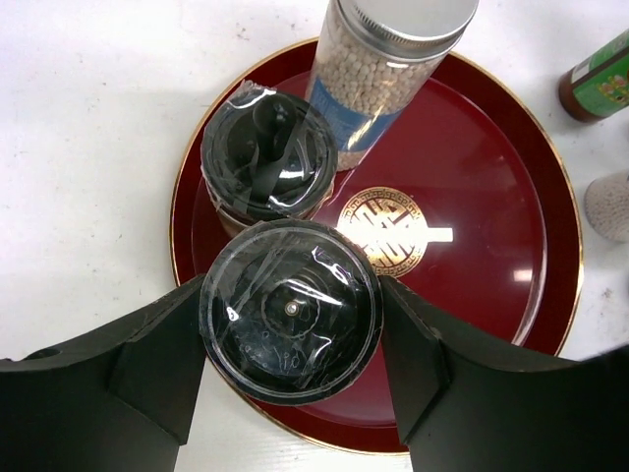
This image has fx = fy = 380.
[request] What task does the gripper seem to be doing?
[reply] picking up or placing a container
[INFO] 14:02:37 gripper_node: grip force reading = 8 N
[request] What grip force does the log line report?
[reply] The log line reports a grip force of 8 N.
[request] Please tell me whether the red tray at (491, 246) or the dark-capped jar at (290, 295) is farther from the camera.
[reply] The red tray
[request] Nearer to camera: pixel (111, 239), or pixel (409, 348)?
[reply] Pixel (409, 348)
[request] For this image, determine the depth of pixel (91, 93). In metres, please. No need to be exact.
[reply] Around 0.28 metres
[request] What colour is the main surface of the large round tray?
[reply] dark red
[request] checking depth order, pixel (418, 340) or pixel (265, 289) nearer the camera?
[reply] Pixel (418, 340)
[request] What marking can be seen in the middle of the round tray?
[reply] It has a round gold emblem with a geometric line design.
